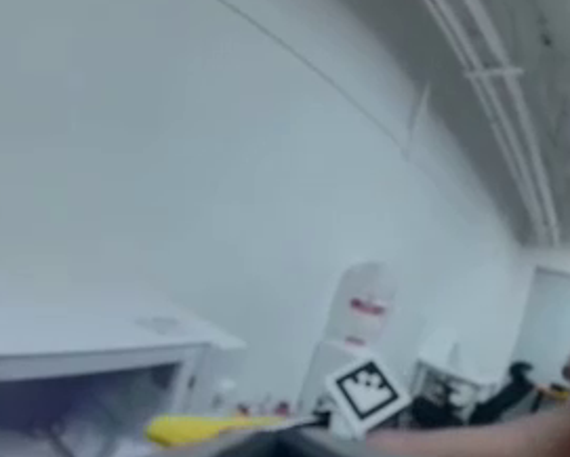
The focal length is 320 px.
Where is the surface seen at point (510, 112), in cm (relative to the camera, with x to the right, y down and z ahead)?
(184.2, -100.0, 229.2)

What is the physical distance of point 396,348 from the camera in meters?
2.288

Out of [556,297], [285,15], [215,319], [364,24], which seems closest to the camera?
[215,319]

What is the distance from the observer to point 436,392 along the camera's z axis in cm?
243.9

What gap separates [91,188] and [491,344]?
515.8 cm

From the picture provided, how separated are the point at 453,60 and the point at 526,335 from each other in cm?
401.3

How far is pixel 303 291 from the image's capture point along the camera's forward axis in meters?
1.607

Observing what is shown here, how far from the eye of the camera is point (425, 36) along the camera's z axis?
2.295m

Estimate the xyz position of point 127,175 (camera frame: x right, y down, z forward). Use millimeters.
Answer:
(-544, -194, 1034)

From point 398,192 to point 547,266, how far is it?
3.907 meters

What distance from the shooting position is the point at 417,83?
222.4 cm

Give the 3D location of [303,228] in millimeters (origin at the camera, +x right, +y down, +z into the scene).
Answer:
(94, -1, 1576)

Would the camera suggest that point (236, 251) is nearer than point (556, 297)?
Yes

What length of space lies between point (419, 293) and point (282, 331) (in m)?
1.439

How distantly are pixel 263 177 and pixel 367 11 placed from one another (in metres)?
1.369

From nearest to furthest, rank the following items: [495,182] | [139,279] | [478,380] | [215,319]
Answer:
[139,279]
[215,319]
[478,380]
[495,182]

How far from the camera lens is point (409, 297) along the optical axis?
91.89 inches

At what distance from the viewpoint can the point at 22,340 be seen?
24.8 centimetres

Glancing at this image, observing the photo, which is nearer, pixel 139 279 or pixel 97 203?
pixel 97 203

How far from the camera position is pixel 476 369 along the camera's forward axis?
2.778 m

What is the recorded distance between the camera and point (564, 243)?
158.33 inches

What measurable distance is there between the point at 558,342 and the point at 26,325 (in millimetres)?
5636

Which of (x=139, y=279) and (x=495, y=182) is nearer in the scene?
(x=139, y=279)
